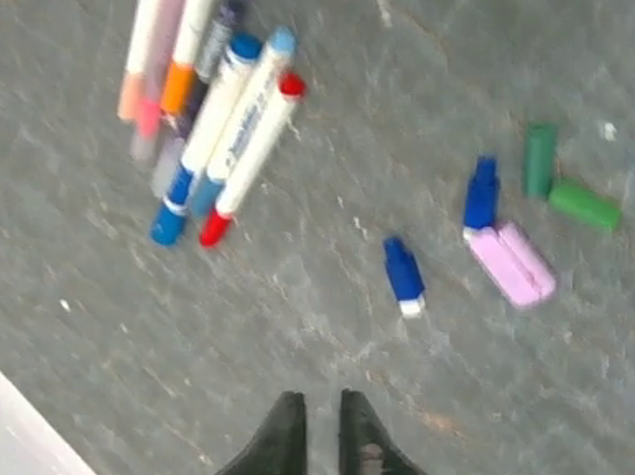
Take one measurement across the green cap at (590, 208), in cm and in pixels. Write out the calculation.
True span ≈ 3.1 cm
Edge pixels: (553, 189), (618, 222)
Apparent span = sqrt((618 - 553)^2 + (222 - 189)^2) = 73 px
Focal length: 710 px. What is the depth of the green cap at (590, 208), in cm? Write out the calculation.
Depth = focal length * true span / apparent span = 710 * 3.1 / 73 = 30.2 cm
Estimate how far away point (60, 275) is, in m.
0.510
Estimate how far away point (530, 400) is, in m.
0.385
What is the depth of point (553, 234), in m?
0.327
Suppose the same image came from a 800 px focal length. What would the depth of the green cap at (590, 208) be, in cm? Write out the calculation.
Depth = focal length * true span / apparent span = 800 * 3.1 / 73 = 34.0 cm
